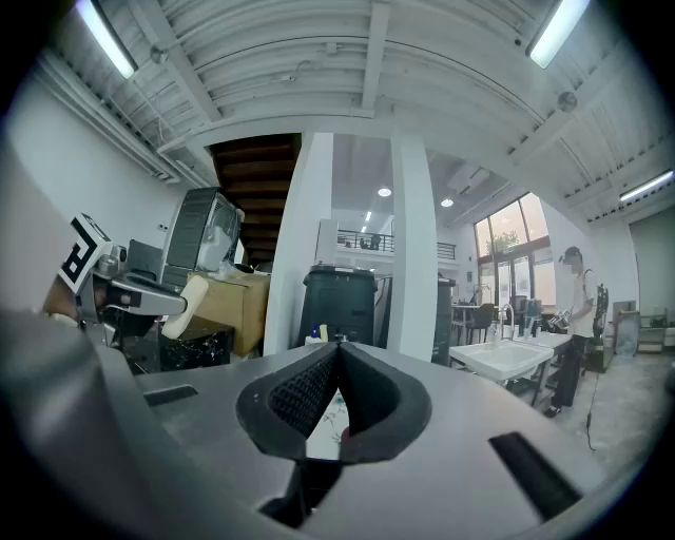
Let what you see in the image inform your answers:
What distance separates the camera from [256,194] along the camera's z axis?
7.299 feet

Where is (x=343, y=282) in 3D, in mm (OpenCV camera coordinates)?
(33, 121, 1190)

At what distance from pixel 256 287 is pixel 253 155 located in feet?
6.182

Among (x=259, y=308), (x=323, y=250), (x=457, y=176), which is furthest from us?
(x=457, y=176)

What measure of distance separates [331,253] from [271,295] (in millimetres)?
1388

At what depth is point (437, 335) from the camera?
115.9 cm

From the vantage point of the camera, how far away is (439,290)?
1227 millimetres

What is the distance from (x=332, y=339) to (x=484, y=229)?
6.951 meters

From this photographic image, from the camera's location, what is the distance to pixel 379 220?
20.312ft

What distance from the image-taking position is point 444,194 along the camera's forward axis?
4934 mm

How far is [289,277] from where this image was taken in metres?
1.230

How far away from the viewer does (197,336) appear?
0.556 m

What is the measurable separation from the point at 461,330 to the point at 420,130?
3067mm

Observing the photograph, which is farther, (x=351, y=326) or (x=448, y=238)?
(x=448, y=238)

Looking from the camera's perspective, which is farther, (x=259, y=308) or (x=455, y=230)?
(x=455, y=230)

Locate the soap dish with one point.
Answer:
[194, 295]

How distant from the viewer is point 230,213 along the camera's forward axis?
1.588m

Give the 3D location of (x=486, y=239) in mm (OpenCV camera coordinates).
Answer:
(5464, -967, 4611)
